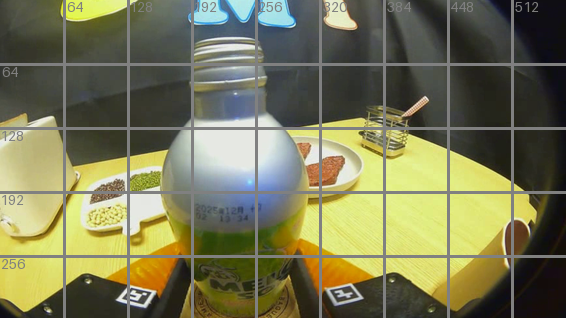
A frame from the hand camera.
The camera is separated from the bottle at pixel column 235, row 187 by 0.066 metres.
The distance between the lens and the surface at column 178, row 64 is 0.413 metres.
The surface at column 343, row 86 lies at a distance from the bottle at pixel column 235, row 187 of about 0.753 metres.
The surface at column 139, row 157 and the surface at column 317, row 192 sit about 0.366 metres from each other.
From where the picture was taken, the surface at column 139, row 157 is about 0.376 metres away.
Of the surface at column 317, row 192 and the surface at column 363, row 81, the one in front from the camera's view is the surface at column 317, row 192.
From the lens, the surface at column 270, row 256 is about 0.081 metres away.
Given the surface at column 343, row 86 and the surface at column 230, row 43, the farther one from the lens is the surface at column 343, row 86.
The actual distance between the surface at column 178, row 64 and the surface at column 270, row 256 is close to 0.507 metres.
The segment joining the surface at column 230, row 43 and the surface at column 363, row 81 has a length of 0.826 metres.
